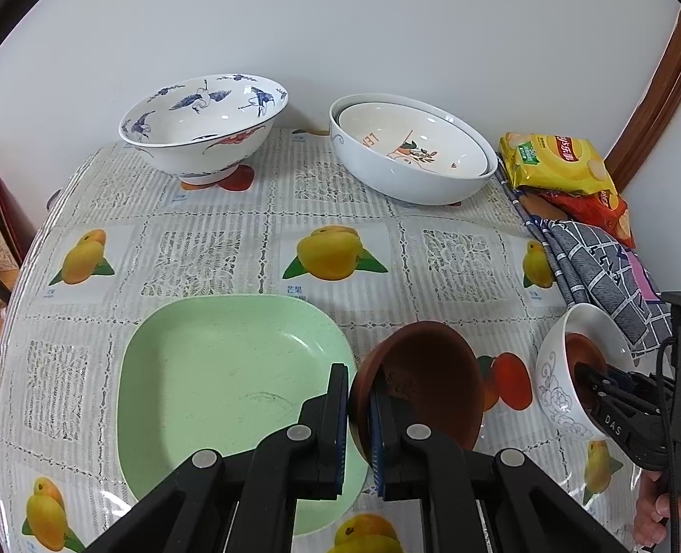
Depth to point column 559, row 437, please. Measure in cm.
18.8cm

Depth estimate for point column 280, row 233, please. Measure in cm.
26.5cm

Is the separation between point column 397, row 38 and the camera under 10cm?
no

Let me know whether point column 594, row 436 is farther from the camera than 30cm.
no

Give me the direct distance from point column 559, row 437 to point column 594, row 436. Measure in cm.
5.4cm

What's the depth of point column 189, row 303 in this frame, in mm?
175mm

